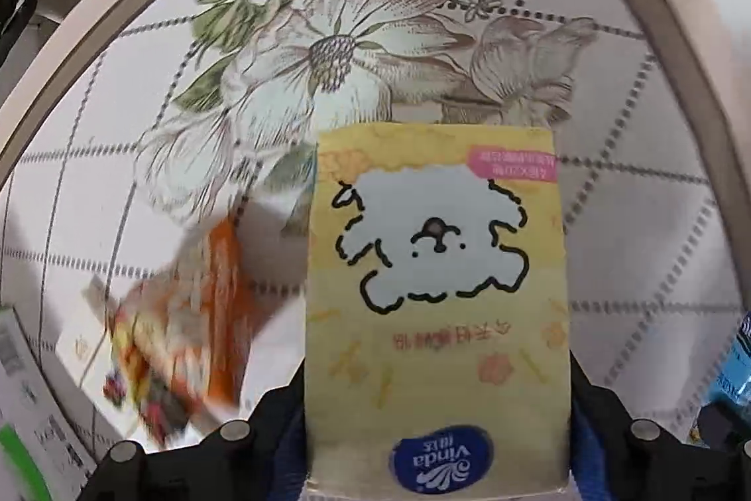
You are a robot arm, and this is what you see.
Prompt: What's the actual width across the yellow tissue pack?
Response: 2.2 inches

